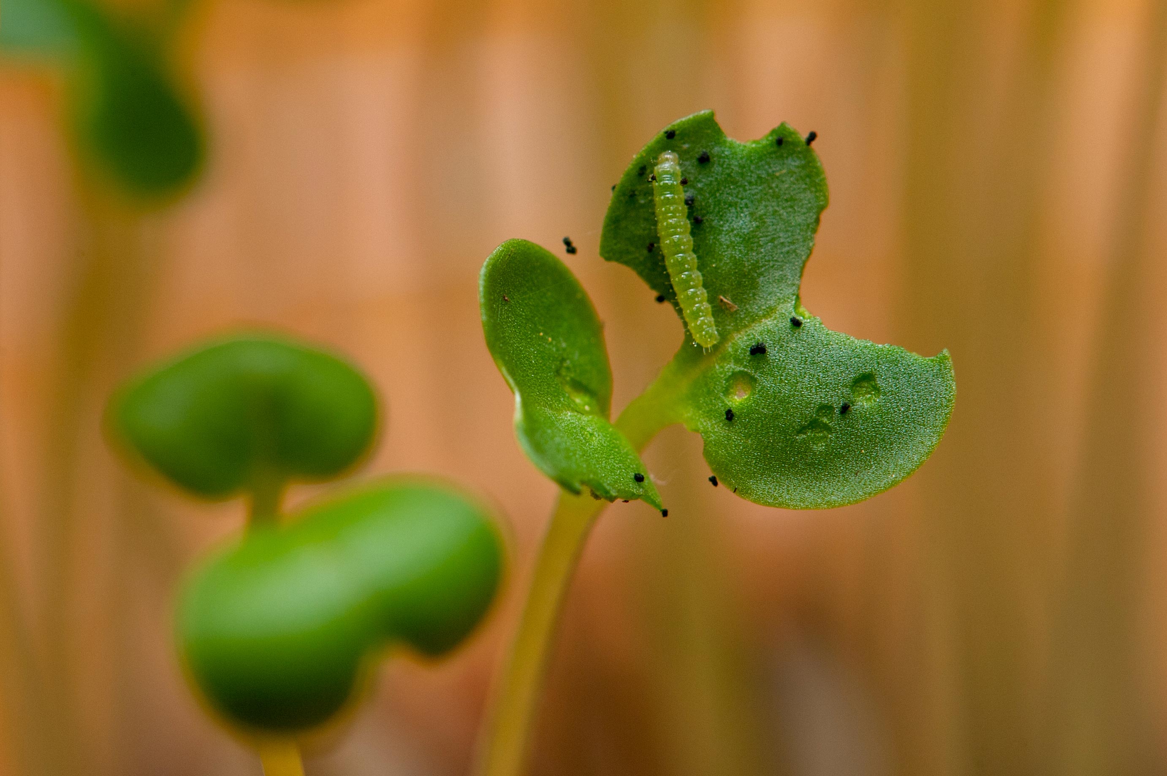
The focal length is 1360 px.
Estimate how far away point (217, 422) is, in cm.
5.9
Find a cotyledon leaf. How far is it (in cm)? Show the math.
Pixel: (768, 342)
Edge pixels: (670, 125), (866, 496)
Apparent size = √((866 - 670)² + (496 - 125)²) = 420 px
True size ≈ 1.5 cm
Distance from the camera = focal length × true size / apparent size = 1360 × 1.5 / 420 = 4.9 cm
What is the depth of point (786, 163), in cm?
5.0
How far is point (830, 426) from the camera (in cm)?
4.8
